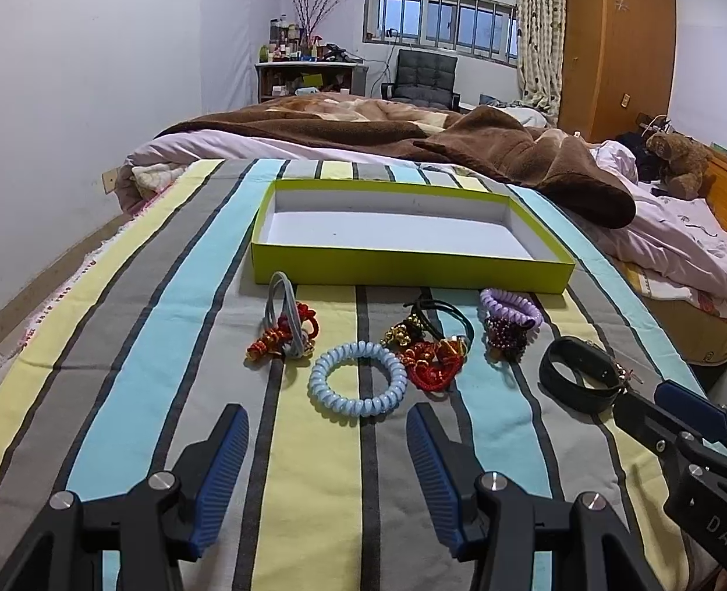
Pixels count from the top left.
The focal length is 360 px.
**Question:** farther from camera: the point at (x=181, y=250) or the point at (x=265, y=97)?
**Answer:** point at (x=265, y=97)

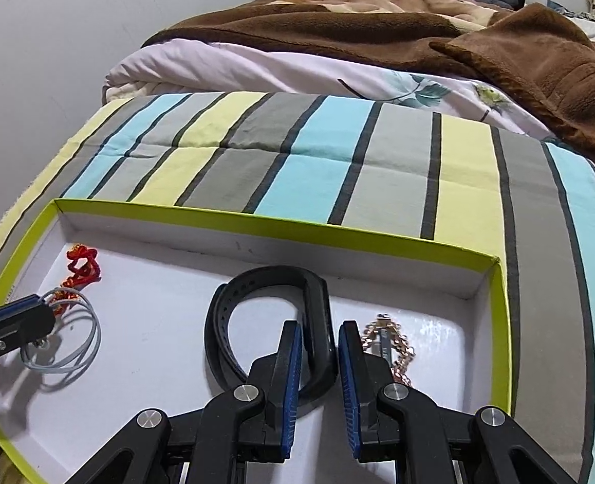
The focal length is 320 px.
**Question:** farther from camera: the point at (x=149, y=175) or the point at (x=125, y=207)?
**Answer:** point at (x=149, y=175)

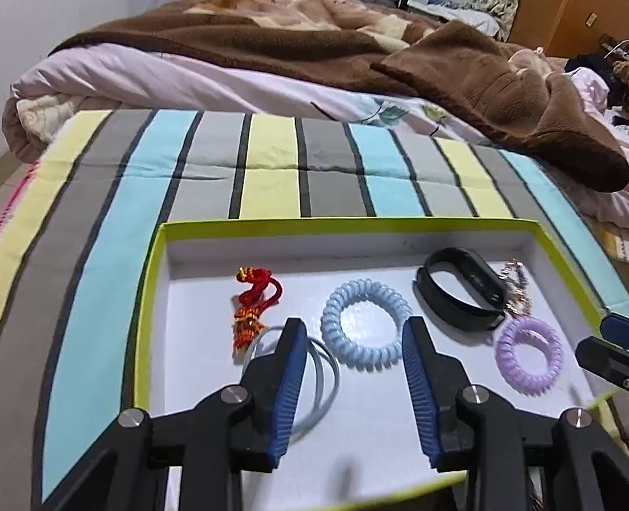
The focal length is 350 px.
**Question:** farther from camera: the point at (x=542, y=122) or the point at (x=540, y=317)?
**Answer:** point at (x=542, y=122)

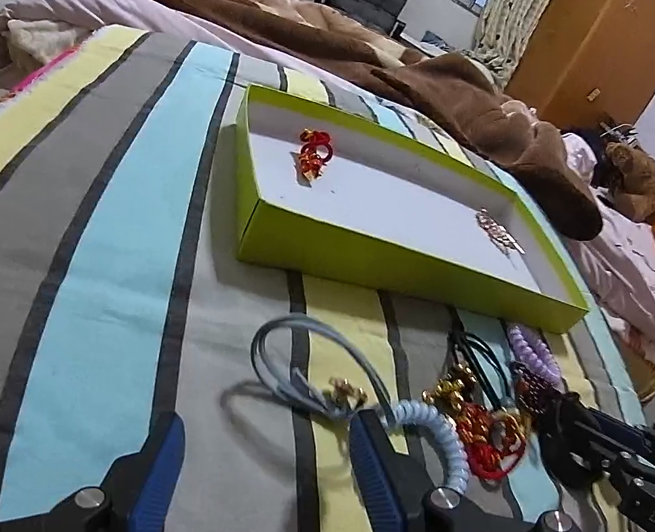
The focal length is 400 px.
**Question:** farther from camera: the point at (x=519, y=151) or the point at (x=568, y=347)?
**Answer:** point at (x=519, y=151)

